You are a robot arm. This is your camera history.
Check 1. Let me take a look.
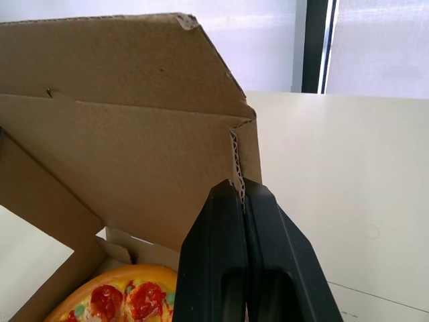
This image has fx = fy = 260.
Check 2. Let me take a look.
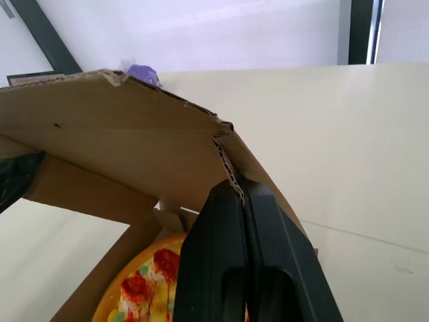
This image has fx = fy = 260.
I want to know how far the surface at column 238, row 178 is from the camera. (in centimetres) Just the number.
8.1
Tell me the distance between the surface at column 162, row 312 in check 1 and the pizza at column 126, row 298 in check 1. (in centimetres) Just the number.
3.6
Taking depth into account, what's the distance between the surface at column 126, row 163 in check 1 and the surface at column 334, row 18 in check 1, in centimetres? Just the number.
69.8
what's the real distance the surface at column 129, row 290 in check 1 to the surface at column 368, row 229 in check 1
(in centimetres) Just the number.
26.1
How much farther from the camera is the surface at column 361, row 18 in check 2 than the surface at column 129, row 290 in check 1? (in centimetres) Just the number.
39.5
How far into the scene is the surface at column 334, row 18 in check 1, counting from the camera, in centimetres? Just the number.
63.7
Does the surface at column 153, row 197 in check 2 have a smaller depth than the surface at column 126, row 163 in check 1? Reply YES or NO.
NO
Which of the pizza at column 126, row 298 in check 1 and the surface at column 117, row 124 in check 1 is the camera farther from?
pizza at column 126, row 298 in check 1
